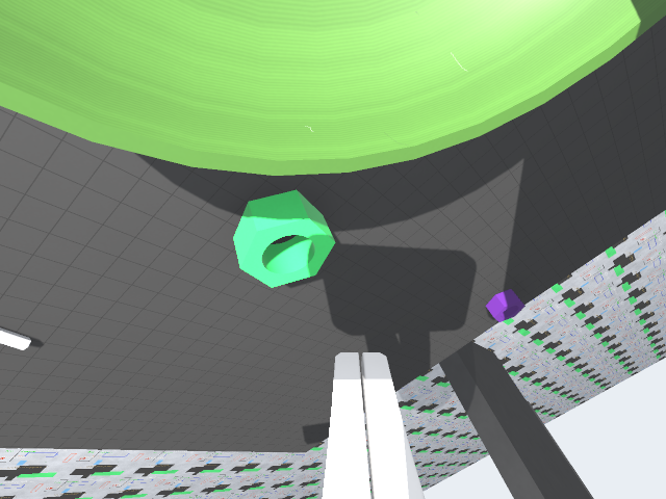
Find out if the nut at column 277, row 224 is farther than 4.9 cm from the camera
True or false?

True

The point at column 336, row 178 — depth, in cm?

Approximately 12.4 cm

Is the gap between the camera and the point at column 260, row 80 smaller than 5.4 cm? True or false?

False

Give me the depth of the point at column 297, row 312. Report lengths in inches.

Approximately 6.6 in

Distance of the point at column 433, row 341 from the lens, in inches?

Approximately 9.1 in

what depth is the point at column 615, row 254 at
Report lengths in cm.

Approximately 170.6 cm

